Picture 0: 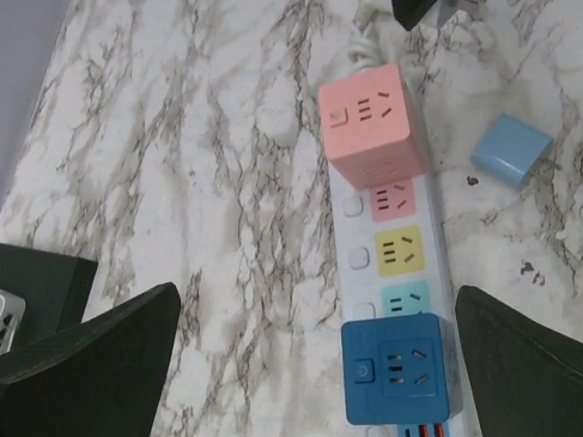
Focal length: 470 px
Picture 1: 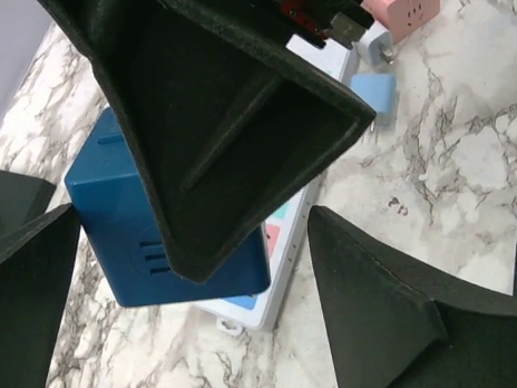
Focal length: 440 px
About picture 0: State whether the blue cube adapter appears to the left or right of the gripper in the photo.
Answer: right
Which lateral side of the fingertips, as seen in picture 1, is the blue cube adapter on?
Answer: left
